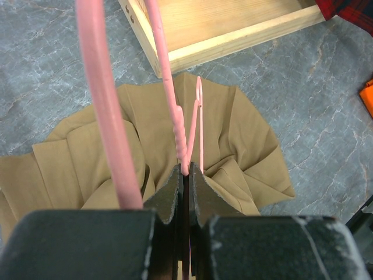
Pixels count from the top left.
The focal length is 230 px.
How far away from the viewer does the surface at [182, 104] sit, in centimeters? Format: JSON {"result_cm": 38.5}
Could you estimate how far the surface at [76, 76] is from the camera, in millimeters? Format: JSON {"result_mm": 379}
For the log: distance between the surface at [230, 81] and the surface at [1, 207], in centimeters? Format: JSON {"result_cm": 41.6}
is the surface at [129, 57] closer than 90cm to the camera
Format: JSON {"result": true}
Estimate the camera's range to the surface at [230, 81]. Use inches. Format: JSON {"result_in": 17.3}
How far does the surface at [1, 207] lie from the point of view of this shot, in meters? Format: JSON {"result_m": 0.312}
